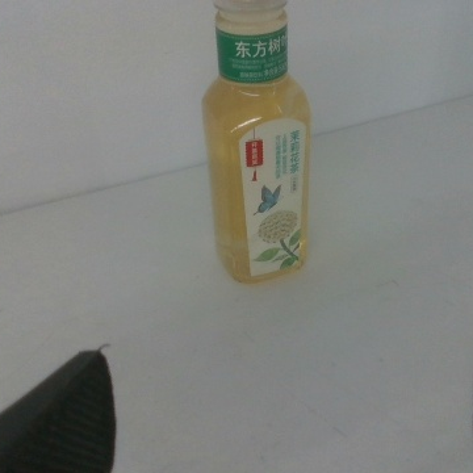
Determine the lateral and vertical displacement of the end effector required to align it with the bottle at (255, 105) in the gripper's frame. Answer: left: 1.5 cm / up: 1.9 cm
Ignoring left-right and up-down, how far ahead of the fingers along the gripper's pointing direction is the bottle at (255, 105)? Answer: ~25.1 cm
